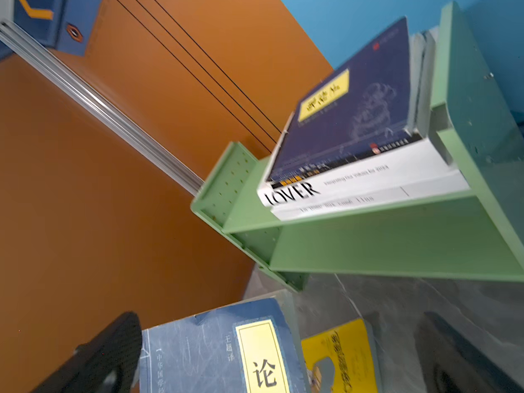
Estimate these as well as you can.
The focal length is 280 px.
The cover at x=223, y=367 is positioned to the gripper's left.
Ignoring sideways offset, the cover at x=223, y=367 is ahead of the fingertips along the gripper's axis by 2 inches.
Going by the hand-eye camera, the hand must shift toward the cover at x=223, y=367 down.
